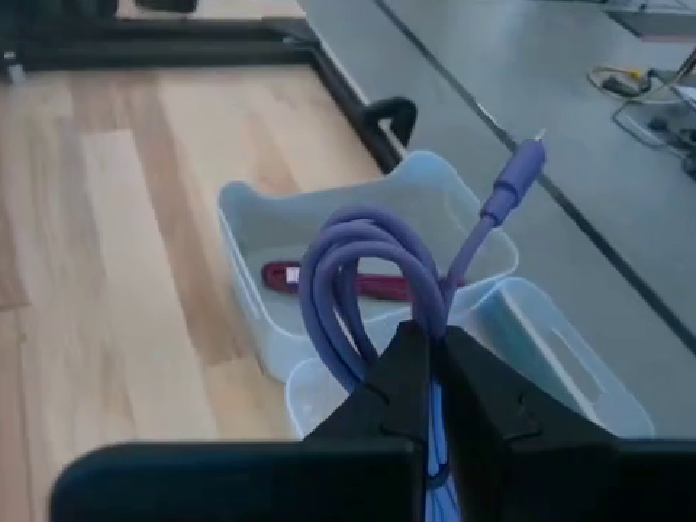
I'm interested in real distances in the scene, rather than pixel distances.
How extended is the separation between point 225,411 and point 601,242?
1.867 metres

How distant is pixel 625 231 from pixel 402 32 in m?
1.686

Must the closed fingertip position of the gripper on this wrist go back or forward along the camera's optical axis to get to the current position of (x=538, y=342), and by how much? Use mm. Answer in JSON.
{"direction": "forward", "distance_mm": 216}

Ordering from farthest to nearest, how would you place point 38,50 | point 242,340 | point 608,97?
point 608,97 > point 38,50 > point 242,340

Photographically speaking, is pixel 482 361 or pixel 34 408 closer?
pixel 482 361

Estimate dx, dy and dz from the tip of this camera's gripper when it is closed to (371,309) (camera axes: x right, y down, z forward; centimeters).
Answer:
(-0.1, 1.8, 26.4)

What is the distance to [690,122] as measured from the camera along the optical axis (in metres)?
2.595

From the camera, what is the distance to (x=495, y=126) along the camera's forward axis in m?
2.247

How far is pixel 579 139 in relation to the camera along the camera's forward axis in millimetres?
2315

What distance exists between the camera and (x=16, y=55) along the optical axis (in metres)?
0.475

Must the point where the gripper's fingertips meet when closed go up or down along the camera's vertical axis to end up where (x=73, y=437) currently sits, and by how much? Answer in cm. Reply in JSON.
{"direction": "down", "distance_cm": 8.2}

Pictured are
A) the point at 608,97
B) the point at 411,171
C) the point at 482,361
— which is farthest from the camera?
the point at 608,97

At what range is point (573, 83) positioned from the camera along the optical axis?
107.93 inches

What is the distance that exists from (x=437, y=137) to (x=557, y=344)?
191.3cm

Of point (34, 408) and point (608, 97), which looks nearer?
point (34, 408)

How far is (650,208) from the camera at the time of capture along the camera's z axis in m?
2.031

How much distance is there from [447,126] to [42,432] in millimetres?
2120

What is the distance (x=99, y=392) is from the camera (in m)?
0.306

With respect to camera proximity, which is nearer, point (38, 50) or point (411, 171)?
point (411, 171)

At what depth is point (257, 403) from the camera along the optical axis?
1.038ft

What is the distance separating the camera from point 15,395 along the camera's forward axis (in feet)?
0.976

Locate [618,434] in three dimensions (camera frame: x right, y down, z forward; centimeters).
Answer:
(16.9, 10.8, 28.0)

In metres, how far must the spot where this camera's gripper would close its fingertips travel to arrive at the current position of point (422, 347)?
0.017

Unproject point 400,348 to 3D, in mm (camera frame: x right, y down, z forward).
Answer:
(10, 17, 91)

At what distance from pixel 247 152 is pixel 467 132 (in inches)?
74.23

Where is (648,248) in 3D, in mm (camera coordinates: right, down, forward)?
(1233, -51, 1840)

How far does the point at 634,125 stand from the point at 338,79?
8.521ft
